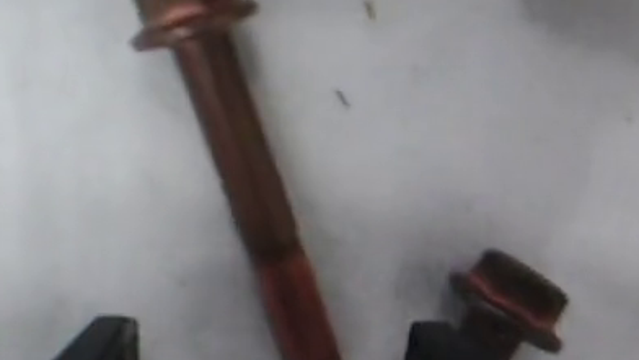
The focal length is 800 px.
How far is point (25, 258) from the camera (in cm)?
13.5
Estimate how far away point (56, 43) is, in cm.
13.1
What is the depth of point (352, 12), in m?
0.14
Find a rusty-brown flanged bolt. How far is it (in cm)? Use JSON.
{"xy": [515, 305], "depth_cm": 13.5}
